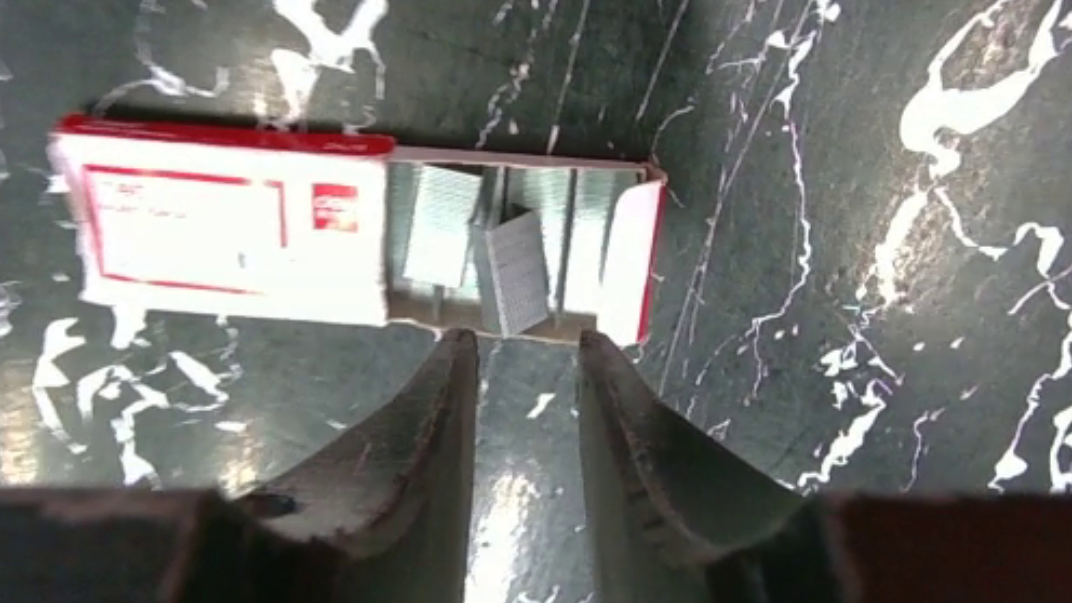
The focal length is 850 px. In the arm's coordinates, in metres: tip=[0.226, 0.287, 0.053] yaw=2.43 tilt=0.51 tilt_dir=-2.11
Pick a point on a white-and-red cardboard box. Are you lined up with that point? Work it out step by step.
White-and-red cardboard box: at (225, 221)
Where the gripper would land: (547, 275)
Offset right in the image ≈ -0.066 m
Offset up in the image ≈ 0.015 m
Image right, in the arm's axes = (cos(yaw), sin(yaw)) = (cos(2.43), sin(2.43)) = (-0.757, 0.653)
Image up, in the arm's axes = (-sin(yaw), cos(yaw)) = (-0.653, -0.757)
Move = offset right × image right + offset up × image up = -0.066 × (-0.757, 0.653) + 0.015 × (-0.653, -0.757) = (0.040, -0.054) m
Target = tip + move = (0.226, 0.287) + (0.040, -0.054) = (0.266, 0.233) m
Distance to move = √(0.040² + (-0.054)²) = 0.067 m
Lined up (within 0.02 m)? 0.067 ≥ 0.02, so no
